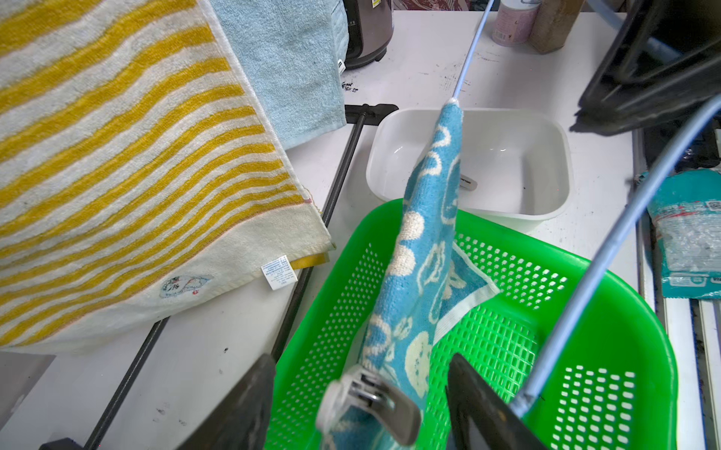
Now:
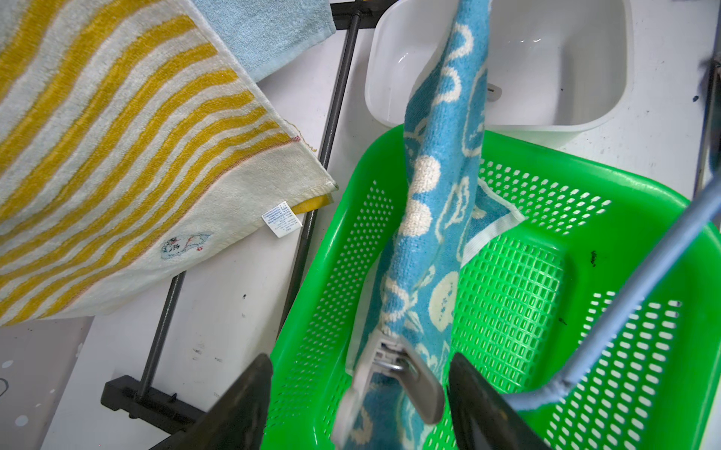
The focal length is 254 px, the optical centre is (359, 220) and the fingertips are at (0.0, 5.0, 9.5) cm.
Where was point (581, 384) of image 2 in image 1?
out of view
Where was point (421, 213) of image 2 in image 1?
[407, 256]
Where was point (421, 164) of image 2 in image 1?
[409, 218]
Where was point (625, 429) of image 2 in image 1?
out of view
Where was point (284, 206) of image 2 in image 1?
[283, 259]
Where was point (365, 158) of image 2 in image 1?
[362, 223]
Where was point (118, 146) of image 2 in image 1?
[166, 188]
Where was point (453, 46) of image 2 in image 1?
[436, 138]
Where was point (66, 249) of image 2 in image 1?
[83, 273]
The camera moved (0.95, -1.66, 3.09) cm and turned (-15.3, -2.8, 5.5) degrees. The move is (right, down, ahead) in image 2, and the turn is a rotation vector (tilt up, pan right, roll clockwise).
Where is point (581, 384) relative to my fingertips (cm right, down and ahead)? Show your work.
Same point in image 1: out of view, so can't triangulate
Depth by eye ≈ 21.5 cm
Right of the camera ≈ 18.9 cm
Down from the camera ≈ 13.1 cm
From the fingertips = (right, down, depth) - fingertips = (18.9, 13.1, 21.5) - (0.0, 5.0, 9.5) = (18.9, 8.1, 12.0) cm
Between the fingers? no
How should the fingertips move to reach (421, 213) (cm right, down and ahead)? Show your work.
Same point in image 1: (407, 256)
Lens distortion: small, but non-square pixels can throw off triangulation
Depth by eye ≈ 10.4 cm
Right of the camera = (x - centre x) · depth / focal length = (421 - 359) · 10.4 / 254 = 2.5 cm
Down from the camera = (y - centre y) · depth / focal length = (213 - 220) · 10.4 / 254 = -0.3 cm
From the fingertips = (right, down, depth) - fingertips = (2.5, -0.3, 10.4) - (0.0, 5.0, 9.5) = (2.5, -5.3, 0.9) cm
Between the fingers? no
